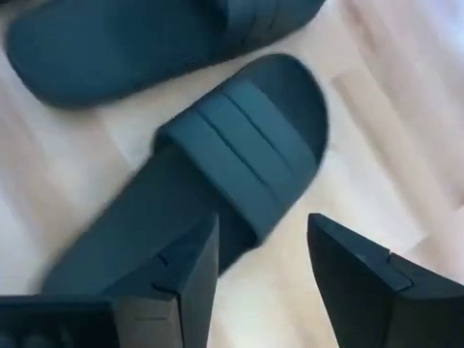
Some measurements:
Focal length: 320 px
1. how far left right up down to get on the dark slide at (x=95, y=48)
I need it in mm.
left: 114, then up: 60
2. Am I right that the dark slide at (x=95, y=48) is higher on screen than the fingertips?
yes
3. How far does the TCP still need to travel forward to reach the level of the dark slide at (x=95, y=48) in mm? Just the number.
141
